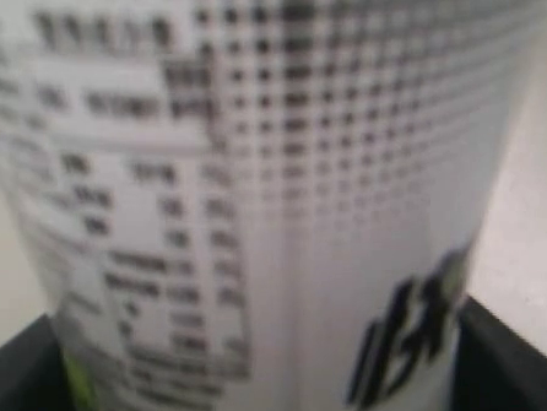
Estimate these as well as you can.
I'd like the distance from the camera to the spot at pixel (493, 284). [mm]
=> around 203 mm
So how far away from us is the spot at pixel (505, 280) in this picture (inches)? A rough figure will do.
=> around 8 in
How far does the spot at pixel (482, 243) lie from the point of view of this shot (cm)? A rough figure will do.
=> around 22 cm
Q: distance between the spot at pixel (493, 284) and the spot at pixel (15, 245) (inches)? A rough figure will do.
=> around 7 in
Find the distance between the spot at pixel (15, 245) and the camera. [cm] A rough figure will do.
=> around 24 cm
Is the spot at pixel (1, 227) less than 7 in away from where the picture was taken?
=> no
